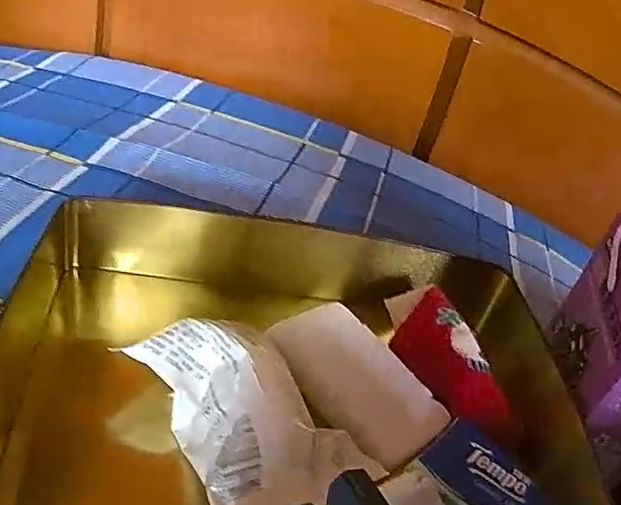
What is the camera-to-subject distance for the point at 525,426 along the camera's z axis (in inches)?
11.53

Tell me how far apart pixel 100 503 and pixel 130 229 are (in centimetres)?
15.7

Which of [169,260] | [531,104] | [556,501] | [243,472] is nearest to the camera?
[243,472]

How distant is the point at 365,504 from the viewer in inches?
4.00

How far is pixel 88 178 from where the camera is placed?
38.8 centimetres

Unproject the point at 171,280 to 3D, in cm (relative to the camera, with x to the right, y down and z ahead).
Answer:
(-8.3, 1.7, 32.2)

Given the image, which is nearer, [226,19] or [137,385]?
[137,385]

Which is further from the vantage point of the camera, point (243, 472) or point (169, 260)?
point (169, 260)

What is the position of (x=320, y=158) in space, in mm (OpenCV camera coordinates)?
(11, -85, 501)

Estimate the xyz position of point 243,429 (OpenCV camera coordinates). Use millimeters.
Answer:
(-24, 67, 201)

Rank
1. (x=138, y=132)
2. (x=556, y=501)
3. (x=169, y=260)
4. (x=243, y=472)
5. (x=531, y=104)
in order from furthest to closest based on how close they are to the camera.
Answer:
1. (x=531, y=104)
2. (x=138, y=132)
3. (x=169, y=260)
4. (x=556, y=501)
5. (x=243, y=472)

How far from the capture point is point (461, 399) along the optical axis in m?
0.281

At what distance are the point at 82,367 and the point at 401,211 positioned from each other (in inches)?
11.77

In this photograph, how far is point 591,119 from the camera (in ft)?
1.696

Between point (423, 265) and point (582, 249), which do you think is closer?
point (423, 265)

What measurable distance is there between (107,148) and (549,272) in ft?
1.306

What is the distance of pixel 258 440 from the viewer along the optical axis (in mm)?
200

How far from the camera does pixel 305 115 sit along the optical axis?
1.863 ft

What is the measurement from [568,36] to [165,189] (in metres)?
0.421

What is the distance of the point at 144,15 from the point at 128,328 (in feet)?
1.435

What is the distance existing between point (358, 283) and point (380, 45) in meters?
0.309

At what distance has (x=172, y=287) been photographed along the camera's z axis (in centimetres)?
31.8

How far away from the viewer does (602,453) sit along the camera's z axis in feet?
0.882
